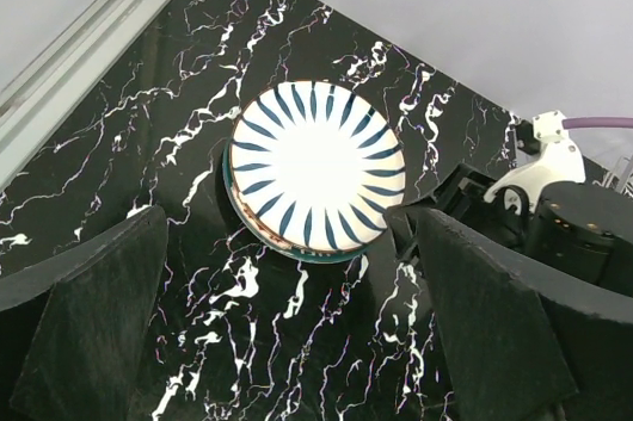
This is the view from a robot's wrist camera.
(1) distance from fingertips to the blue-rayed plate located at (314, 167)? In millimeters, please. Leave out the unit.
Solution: 365
